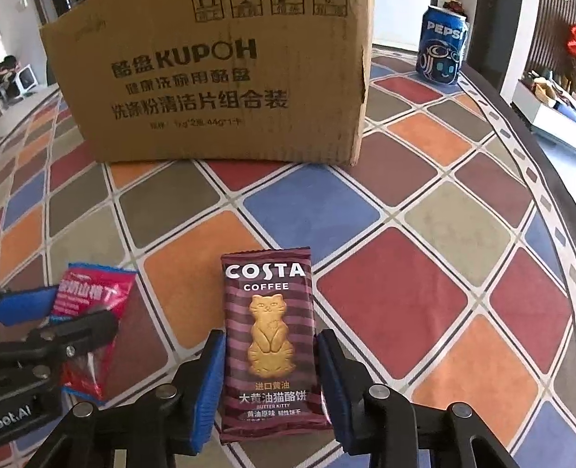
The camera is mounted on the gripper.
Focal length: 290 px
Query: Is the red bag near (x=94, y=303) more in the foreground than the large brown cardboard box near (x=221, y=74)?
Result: yes
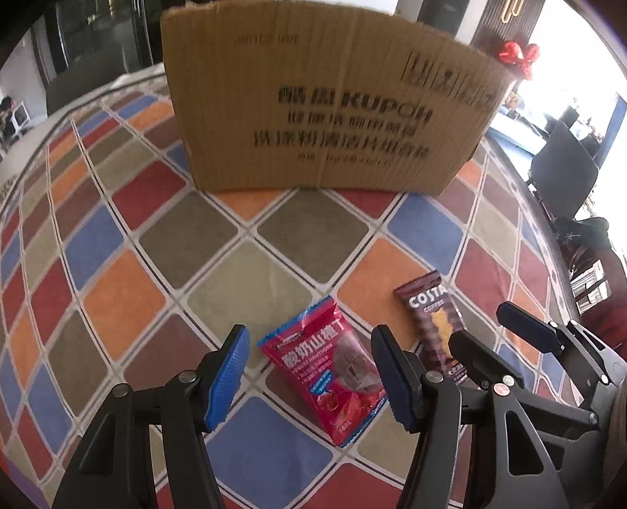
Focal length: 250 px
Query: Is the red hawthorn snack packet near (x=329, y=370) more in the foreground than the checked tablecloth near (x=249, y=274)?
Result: yes
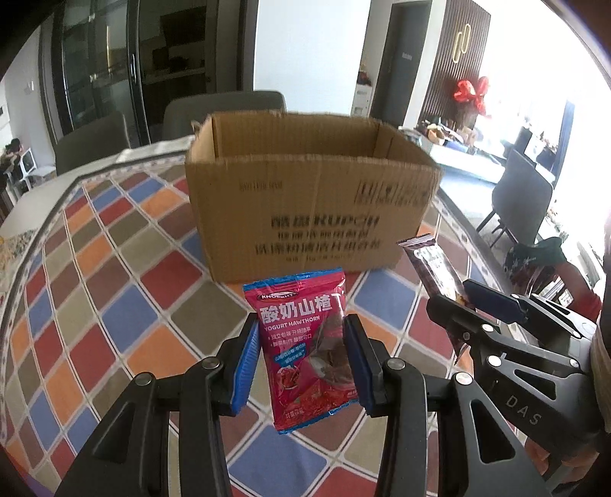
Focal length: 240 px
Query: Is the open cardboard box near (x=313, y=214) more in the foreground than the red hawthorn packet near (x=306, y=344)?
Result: no
